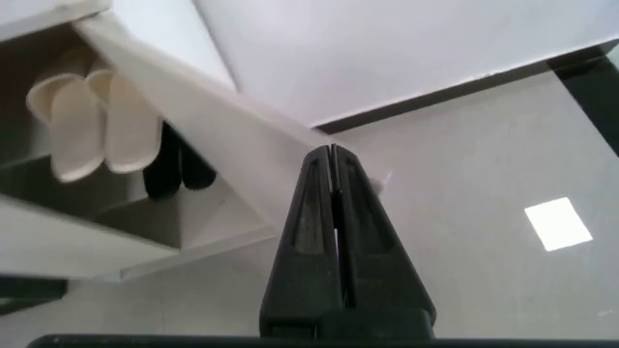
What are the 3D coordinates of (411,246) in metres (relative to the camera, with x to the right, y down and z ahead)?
(0.326, 0.232, 0.994)

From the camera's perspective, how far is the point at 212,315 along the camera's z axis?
39.41 inches

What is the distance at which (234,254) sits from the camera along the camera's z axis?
1.046m

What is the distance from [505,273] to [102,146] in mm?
1057

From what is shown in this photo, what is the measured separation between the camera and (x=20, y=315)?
109.3 centimetres

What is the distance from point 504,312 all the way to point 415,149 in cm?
55.3

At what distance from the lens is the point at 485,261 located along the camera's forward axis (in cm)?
94.6

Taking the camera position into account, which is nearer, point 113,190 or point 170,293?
point 113,190

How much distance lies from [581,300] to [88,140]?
1.240 m

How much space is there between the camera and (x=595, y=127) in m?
1.014

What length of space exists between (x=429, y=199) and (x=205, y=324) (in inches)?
32.36

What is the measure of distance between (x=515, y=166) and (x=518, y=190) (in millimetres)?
81

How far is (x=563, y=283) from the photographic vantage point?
89.8cm

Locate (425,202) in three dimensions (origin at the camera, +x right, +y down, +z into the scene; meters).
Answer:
(0.381, 0.095, 1.029)

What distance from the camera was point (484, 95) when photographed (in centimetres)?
110.3

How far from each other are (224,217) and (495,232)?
32.44 inches

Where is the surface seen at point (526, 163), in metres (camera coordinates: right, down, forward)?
(0.706, -0.031, 1.014)

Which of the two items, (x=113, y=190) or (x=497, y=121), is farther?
(x=497, y=121)

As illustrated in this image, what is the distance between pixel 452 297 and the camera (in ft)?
3.056

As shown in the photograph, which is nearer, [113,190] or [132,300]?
[113,190]

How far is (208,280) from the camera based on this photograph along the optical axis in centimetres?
103.5
